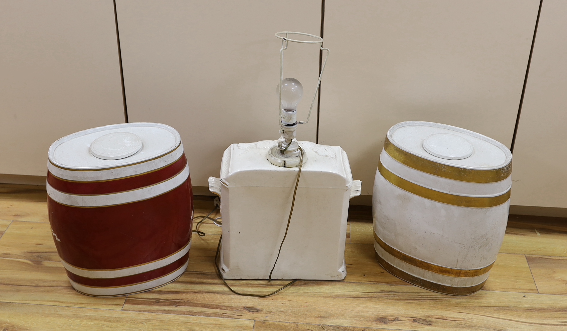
Q: What is the longest dimension of the barrel lid at <113, 145>?
A: 25 centimeters.
Q: Planning a pinch grasp on the red and white ceramic barrel at <120, 207>: how wide is it?
A: 27 centimeters.
Q: To pick up the lamp shade wire frame at <281, 65>, how wide is it across?
A: 9 centimeters.
Q: The white and gold ceramic barrel at <440, 206> less wide than 10 centimeters?
A: No.
Q: How far does the barrel lid at <113, 145> lie from the point of view of this shot?
A: 122 centimeters.
Q: What size is the lamp shade wire frame at <281, 65> along its longest edge?
A: 17 centimeters.
